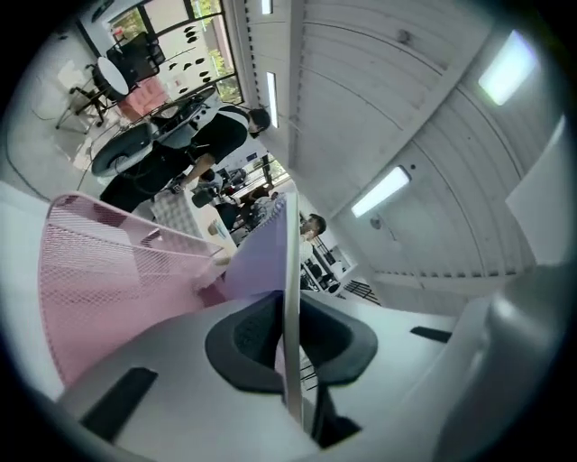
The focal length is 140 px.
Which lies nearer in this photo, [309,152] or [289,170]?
[309,152]

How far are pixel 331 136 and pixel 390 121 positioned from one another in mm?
1083

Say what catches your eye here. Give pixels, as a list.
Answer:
- notebook [291,272]
- organizer [107,272]

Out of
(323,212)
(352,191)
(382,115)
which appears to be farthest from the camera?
(323,212)

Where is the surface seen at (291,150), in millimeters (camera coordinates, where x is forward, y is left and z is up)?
(3239, -115, 2014)

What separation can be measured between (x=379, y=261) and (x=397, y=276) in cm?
54.9

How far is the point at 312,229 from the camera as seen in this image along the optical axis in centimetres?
140.7

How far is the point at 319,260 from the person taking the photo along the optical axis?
2.98 meters

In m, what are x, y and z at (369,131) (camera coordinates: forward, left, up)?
(1.354, -1.037, 1.226)

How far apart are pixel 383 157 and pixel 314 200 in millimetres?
2515

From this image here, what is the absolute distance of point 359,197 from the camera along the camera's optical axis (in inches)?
86.68

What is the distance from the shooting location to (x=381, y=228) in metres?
2.19

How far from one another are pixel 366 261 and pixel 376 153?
2.73 meters

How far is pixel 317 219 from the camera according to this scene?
1.43 m

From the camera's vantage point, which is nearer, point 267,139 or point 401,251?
point 401,251

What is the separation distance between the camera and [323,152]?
2.41 m

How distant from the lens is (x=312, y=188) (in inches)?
147.05

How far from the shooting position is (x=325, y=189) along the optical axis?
3.18m
